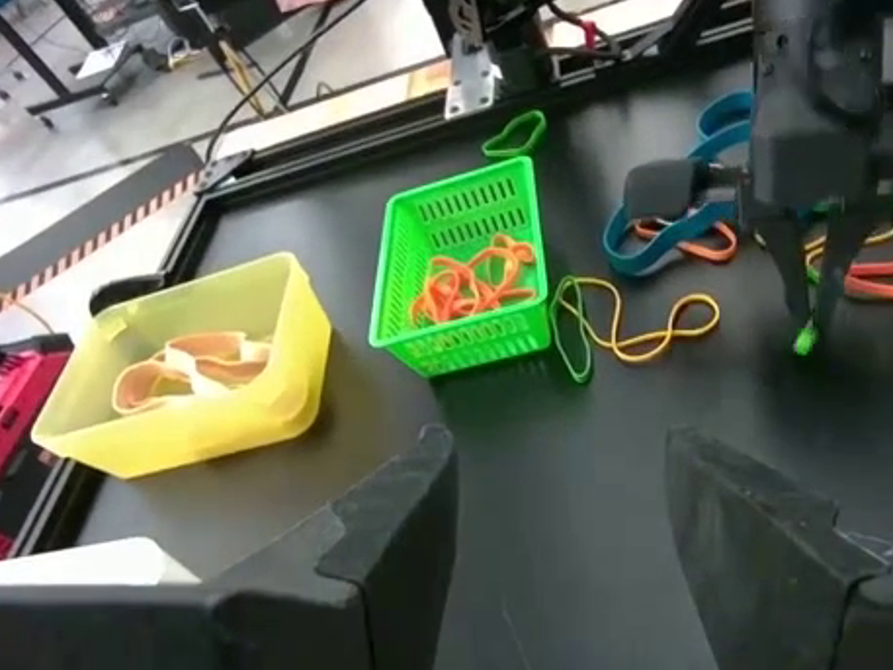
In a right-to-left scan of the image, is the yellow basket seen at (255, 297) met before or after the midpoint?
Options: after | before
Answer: after
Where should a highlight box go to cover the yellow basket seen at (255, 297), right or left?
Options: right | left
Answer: left
